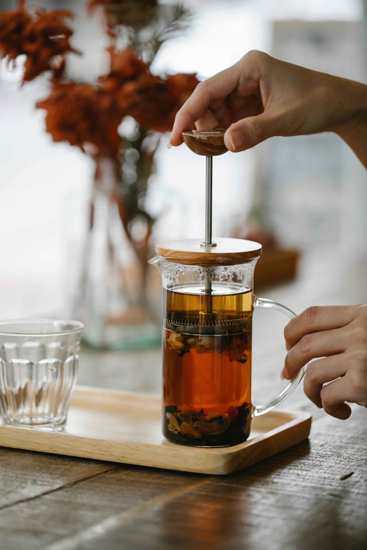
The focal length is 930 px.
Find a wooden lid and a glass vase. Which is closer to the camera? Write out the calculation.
Wooden lid: pixel (208, 254), depth ~ 73.8 cm
Glass vase: pixel (114, 277), depth ~ 139.3 cm
Comparison: 73.8 < 139.3
Closer: wooden lid
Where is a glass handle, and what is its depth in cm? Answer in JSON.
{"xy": [294, 379], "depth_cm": 80.3}
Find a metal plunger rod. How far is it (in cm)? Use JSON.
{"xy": [208, 228], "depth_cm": 78.7}
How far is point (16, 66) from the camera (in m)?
1.088
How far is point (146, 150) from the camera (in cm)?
136.5
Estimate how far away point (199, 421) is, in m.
0.765
